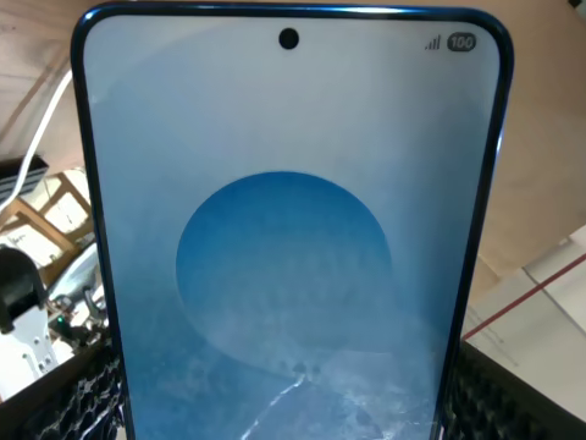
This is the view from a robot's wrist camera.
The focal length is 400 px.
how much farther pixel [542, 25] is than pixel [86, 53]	24.8 inches.
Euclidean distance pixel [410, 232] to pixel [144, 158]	2.1 inches.
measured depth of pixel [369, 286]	3.2 inches.
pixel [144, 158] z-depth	2.9 inches.
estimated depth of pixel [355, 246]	3.1 inches.
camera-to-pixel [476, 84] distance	2.7 inches.
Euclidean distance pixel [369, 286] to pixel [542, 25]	32.6 inches.
